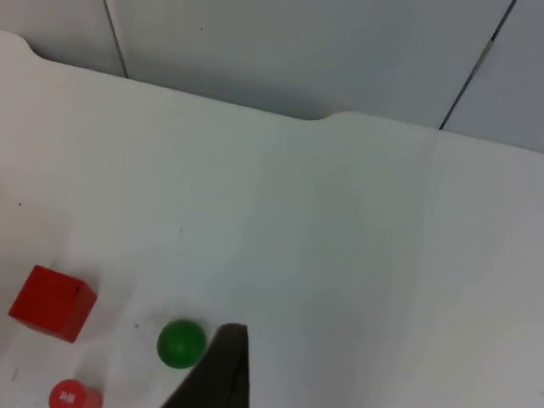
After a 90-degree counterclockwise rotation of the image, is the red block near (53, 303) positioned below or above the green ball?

below

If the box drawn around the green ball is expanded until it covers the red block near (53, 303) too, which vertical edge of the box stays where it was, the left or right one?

right

